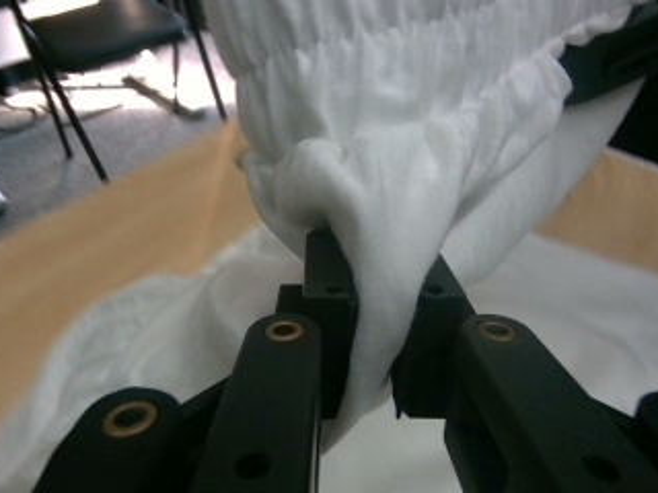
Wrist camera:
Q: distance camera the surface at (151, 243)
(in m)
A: 0.384 meters
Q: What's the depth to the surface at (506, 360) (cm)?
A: 6.7 centimeters
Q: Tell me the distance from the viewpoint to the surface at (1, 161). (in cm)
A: 155.1 centimeters
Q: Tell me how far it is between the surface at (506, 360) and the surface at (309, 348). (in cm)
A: 3.0 centimeters
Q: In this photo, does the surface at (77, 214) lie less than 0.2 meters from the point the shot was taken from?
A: nope
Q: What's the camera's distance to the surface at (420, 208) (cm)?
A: 9.6 centimeters
